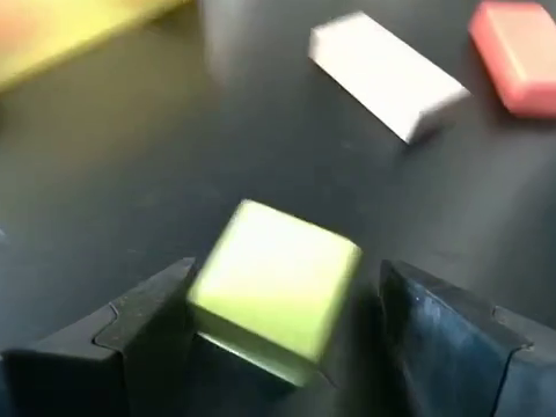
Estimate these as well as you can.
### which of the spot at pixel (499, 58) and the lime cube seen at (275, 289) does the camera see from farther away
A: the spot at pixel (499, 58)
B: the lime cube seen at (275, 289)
A

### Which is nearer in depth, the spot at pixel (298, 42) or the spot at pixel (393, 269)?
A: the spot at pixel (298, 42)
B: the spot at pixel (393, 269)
B

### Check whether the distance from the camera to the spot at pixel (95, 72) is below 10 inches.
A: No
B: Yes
B

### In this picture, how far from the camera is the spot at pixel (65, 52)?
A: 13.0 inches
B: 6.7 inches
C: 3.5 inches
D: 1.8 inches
B

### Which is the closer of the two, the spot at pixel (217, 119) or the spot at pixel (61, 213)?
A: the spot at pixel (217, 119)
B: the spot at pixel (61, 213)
B

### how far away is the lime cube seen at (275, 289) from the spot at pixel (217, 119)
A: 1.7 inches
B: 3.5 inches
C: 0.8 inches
B

